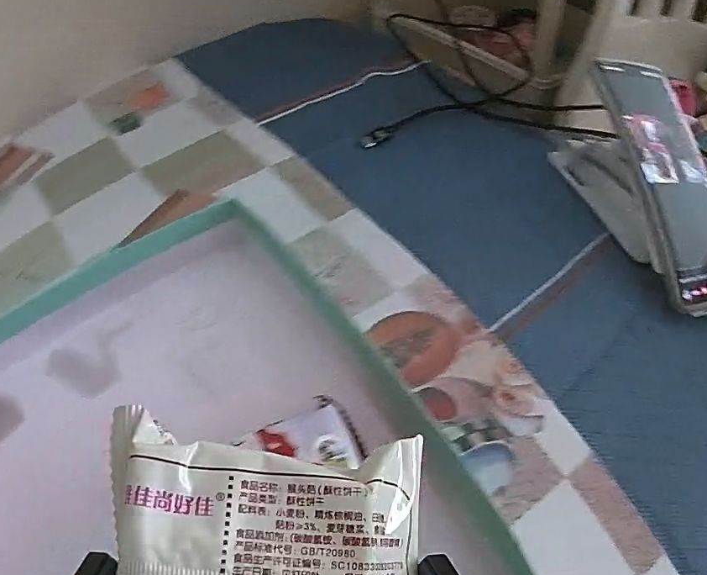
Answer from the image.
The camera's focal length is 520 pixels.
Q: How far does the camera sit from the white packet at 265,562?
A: The white packet at 265,562 lies at roughly 9.0 centimetres from the camera.
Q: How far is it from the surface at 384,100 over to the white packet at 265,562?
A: Between the surface at 384,100 and the white packet at 265,562, the distance is 36.9 centimetres.
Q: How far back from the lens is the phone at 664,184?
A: The z-distance from the camera to the phone at 664,184 is 27.9 centimetres.
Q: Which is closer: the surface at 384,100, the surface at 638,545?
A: Of the two, the surface at 384,100 and the surface at 638,545, the one nearest the camera is the surface at 638,545.
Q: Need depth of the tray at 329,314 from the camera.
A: The range from the camera to the tray at 329,314 is 23.1 centimetres.
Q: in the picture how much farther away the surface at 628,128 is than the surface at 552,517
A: The depth gap between the surface at 552,517 and the farther surface at 628,128 is 8.3 centimetres.
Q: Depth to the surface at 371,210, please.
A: From the lens, the surface at 371,210 is about 30.8 centimetres away.
